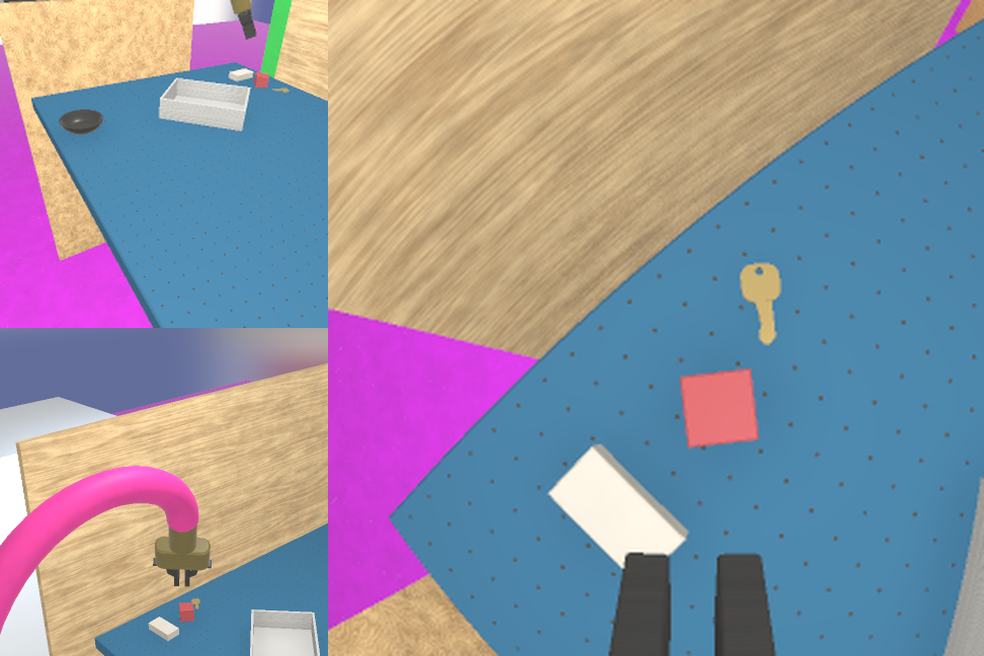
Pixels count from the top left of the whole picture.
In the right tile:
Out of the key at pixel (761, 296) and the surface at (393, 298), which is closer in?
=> the key at pixel (761, 296)
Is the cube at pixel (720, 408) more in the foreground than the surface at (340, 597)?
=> yes
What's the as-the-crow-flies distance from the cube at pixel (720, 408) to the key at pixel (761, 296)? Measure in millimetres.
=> 63 millimetres
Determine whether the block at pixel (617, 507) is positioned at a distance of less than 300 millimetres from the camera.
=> yes
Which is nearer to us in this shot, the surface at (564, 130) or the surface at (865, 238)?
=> the surface at (865, 238)
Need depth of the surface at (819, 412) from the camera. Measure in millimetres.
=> 224 millimetres
